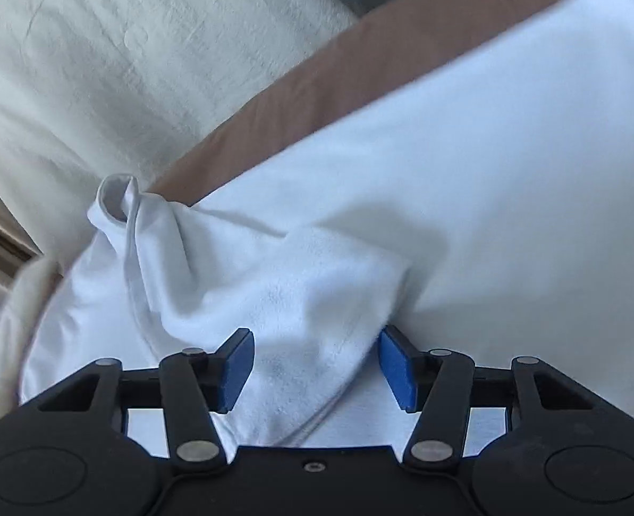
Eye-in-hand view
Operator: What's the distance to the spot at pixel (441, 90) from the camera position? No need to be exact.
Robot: Approximately 8 inches.
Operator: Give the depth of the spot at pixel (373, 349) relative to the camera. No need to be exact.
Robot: Approximately 6 inches.
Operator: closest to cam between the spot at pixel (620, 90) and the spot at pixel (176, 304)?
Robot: The spot at pixel (620, 90).
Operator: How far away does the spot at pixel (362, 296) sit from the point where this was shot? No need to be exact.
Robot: Approximately 6 inches.
